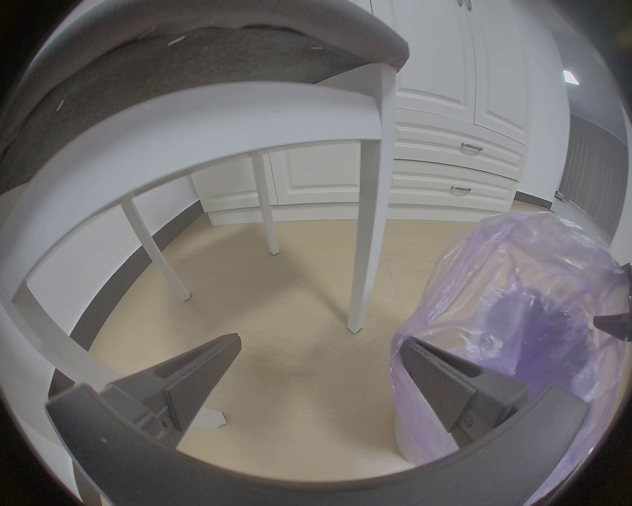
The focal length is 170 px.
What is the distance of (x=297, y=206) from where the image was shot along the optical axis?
2.373ft

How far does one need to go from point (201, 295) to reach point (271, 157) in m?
0.54

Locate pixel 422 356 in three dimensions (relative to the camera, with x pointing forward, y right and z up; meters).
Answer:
(0.062, 0.049, -0.047)

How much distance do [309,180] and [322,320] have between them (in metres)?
0.51

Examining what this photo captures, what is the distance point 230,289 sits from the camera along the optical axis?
1.530ft

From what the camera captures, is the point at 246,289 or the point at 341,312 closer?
the point at 341,312

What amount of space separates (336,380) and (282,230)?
581mm

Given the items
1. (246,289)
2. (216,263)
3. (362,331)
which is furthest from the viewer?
(216,263)

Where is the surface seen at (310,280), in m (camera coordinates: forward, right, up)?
(0.479, -0.013, -0.074)

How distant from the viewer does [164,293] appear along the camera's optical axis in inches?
18.15

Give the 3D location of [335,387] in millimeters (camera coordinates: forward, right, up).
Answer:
(260, 36, -242)

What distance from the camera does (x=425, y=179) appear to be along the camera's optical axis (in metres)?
0.58

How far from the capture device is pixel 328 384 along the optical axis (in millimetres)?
265

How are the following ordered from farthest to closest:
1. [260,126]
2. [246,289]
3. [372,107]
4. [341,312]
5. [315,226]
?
1. [315,226]
2. [246,289]
3. [341,312]
4. [372,107]
5. [260,126]

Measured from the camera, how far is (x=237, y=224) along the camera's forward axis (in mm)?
795

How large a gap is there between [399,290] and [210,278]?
577 mm

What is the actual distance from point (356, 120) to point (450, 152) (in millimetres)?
681

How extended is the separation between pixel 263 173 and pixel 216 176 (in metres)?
0.38

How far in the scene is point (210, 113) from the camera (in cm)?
5.5

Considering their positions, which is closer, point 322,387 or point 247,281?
point 322,387

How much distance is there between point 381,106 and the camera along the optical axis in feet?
0.36

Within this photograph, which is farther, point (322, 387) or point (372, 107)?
point (322, 387)

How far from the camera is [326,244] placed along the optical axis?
0.61m
